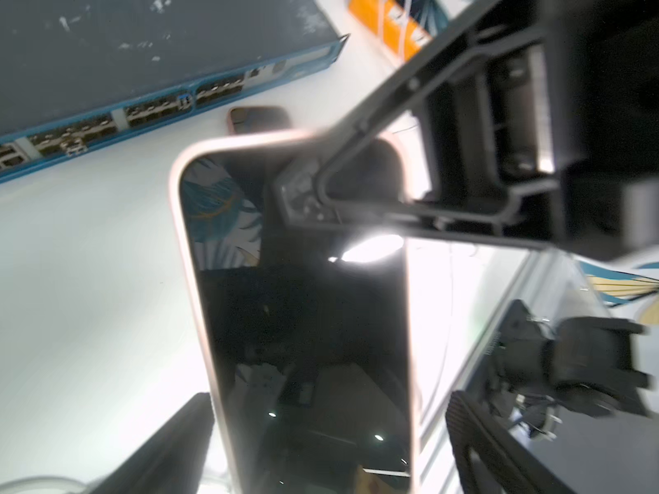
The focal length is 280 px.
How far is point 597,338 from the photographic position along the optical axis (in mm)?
284

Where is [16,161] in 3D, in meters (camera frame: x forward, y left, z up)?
(0.212, 0.242, 0.062)

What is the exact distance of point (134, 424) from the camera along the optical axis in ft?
0.702

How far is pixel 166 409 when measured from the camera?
22.4 cm

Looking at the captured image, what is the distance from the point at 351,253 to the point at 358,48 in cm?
46.2

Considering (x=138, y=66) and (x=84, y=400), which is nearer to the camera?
(x=84, y=400)

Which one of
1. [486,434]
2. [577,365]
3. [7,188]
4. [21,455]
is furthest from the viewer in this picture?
[577,365]

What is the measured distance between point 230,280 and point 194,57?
0.273 meters

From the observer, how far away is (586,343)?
0.287 m

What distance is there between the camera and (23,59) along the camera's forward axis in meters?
0.207

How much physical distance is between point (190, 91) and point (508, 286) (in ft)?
1.648

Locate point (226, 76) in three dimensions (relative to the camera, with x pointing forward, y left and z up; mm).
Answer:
(282, 106, 164)

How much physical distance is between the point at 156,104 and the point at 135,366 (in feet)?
0.709

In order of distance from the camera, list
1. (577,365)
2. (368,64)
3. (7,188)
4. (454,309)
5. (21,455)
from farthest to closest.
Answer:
(368,64) → (454,309) → (577,365) → (7,188) → (21,455)

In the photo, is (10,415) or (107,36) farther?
(107,36)

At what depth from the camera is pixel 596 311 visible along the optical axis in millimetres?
532

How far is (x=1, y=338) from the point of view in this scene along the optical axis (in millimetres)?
196

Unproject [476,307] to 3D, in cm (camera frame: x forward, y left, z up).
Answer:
(40.4, -21.4, -8.2)

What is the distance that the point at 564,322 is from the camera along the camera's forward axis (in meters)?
0.313

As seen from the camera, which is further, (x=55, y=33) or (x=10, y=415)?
(x=55, y=33)

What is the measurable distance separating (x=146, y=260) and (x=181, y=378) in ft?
0.329

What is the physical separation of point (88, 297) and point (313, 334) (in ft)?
0.746

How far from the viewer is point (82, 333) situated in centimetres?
21.4
